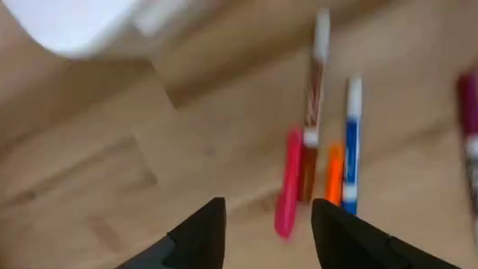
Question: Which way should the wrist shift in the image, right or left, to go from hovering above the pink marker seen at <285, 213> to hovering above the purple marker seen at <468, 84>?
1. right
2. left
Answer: 1.

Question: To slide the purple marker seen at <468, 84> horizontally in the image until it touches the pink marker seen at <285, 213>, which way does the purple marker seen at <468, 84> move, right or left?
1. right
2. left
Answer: 2.

